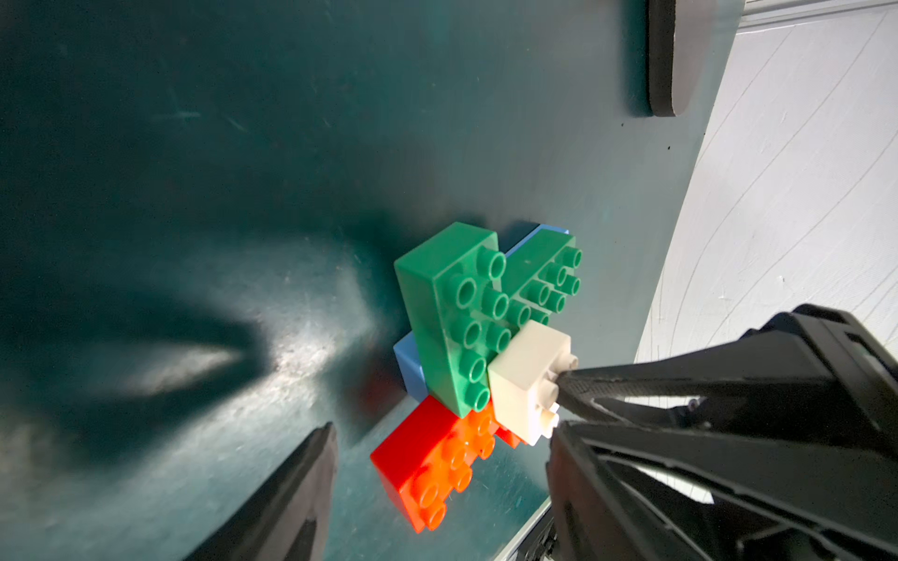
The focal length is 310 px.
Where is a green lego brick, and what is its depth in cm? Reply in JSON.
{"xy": [450, 271], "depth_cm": 9.6}
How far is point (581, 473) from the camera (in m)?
0.075
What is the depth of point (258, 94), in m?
0.080
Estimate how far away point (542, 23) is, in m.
0.153
